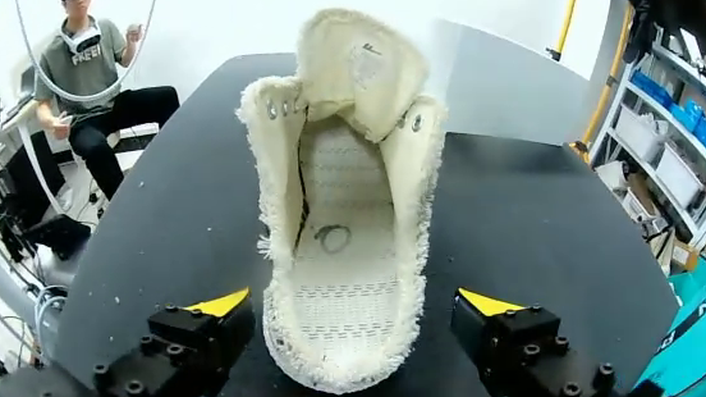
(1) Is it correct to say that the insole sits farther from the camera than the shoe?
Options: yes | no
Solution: no
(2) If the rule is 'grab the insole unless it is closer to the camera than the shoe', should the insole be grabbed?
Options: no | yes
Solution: no
